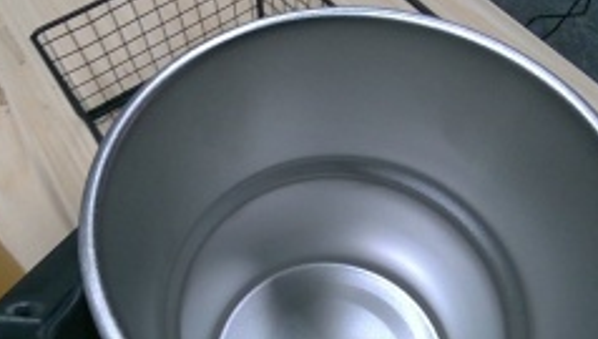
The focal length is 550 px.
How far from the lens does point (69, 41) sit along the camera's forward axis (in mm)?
402

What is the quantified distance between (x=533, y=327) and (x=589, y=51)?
139.4 cm

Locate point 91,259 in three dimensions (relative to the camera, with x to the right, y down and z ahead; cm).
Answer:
(-2.5, 1.1, 6.6)

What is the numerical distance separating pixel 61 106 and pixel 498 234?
0.340 meters

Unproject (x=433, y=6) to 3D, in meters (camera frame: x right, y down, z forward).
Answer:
(0.101, -0.122, 0.418)

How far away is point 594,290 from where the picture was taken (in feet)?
0.255

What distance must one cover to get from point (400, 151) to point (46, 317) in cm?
6.8

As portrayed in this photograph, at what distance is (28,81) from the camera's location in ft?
1.254

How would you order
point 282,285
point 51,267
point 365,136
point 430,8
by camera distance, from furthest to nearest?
point 430,8, point 282,285, point 365,136, point 51,267

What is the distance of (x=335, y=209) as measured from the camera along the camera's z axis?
118 mm

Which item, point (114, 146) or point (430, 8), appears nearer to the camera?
point (114, 146)

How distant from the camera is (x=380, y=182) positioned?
0.112m

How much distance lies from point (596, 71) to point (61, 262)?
139.8 centimetres

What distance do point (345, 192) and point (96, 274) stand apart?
6.1 centimetres

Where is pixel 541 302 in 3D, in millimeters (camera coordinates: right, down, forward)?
(40, 22, 88)

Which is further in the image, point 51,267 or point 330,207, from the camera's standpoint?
point 330,207

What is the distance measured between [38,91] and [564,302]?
0.375m

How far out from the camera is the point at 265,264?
122mm

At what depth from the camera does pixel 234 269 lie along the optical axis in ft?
0.380

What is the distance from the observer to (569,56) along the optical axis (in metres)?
1.282

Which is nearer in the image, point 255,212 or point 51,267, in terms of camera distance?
point 51,267

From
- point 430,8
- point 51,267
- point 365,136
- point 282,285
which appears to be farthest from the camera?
point 430,8

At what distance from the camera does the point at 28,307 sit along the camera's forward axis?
65 millimetres
